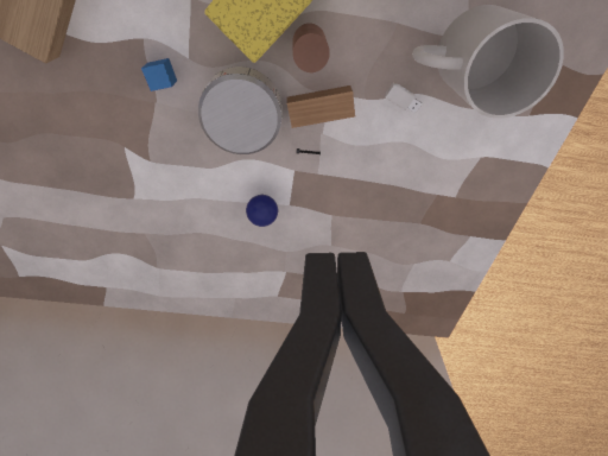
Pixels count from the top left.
Operator: What distance is there between the ball seen at (261, 210) and the mug seen at (500, 62)? Don't use digits.
Robot: thirty centimetres
Operator: Less than 100 centimetres between the lens and the ball seen at (261, 210)? Reply YES or NO.
Robot: YES
Operator: Estimate depth: the mug seen at (500, 62). Don't use digits.
Robot: forty-one centimetres
Operator: How far off is the USB stick seen at (403, 97) from whoever took this picture? Don't use digits.
Robot: forty-two centimetres
